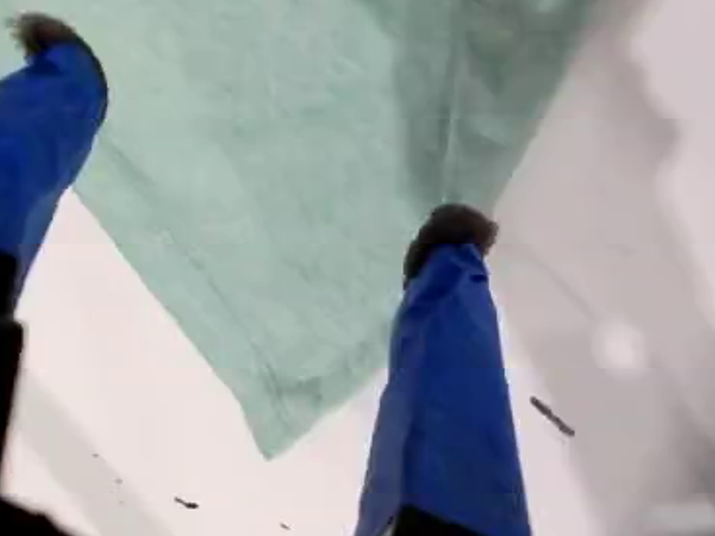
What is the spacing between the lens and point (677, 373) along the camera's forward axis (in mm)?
253

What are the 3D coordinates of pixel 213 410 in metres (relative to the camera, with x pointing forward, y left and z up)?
(0.352, 0.053, -0.052)

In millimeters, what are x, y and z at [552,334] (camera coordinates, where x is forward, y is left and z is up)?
(270, -56, -19)

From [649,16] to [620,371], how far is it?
0.310ft

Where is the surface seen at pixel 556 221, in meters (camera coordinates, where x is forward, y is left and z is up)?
(0.258, -0.054, 0.013)

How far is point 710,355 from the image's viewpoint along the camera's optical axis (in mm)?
247

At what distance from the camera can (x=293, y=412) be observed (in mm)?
332

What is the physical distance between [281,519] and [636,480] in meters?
0.139

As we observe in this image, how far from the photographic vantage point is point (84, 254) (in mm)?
355

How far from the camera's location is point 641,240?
0.247m

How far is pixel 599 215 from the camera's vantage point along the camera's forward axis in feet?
0.823

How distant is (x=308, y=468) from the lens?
33.6 centimetres

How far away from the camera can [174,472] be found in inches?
14.60

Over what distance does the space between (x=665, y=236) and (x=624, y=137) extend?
0.028 metres

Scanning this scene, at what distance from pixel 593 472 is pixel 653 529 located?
0.91 inches

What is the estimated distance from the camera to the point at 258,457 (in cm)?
34.8
